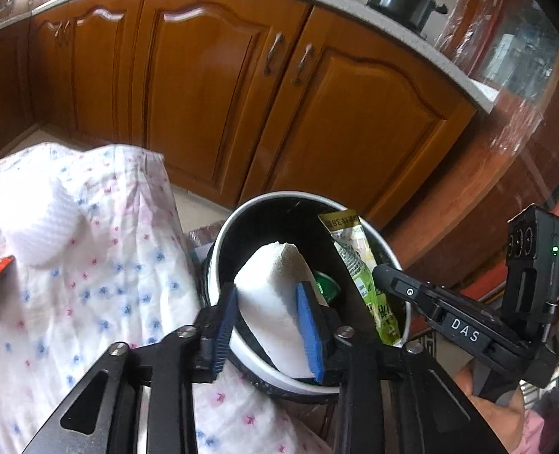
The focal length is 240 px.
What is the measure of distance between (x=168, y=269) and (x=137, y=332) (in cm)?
5.8

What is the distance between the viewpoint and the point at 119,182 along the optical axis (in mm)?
201

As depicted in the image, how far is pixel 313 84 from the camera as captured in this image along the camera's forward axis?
459 millimetres

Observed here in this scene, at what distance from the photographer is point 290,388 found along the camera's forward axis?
0.13m

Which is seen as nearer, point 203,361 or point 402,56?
point 203,361

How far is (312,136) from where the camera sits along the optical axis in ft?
1.80

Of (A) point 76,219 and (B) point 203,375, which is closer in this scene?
(B) point 203,375

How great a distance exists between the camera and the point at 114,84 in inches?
20.40

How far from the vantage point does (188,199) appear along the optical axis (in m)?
0.80

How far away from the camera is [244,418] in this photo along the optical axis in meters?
0.12

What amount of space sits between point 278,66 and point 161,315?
0.52 m

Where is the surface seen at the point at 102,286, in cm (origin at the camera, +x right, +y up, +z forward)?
(-13.5, -4.6, 13.8)

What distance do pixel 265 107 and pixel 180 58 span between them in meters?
0.27

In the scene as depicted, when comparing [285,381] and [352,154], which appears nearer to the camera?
[285,381]

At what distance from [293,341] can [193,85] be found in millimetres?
625

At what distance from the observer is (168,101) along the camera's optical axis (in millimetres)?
548

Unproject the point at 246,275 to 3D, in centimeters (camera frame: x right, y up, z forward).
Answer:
(-1.7, -2.6, 12.2)

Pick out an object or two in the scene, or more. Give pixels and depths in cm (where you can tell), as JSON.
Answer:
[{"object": "black pot", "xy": [402, 1]}, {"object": "round bin", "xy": [215, 253], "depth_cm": 16.7}, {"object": "white foam block", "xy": [272, 279], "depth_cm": 11.5}, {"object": "white paper towel", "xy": [44, 226]}, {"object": "flowered cloth", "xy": [105, 283], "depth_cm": 14.1}]
